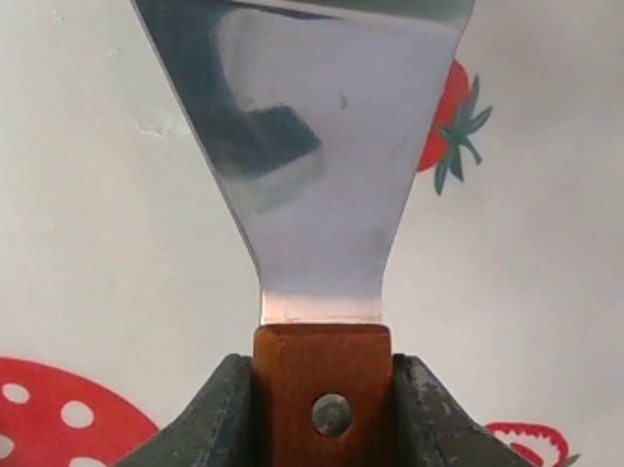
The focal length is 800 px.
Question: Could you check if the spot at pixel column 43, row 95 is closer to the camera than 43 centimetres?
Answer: yes

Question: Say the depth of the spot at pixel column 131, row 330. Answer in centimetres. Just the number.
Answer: 19.7

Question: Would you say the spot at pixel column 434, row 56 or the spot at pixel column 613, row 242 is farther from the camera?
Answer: spot at pixel column 613, row 242

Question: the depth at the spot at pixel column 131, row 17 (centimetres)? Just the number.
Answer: 17.6

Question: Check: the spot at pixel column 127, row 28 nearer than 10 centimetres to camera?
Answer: no

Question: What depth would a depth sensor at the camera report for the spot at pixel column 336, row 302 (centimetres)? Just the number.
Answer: 12.5

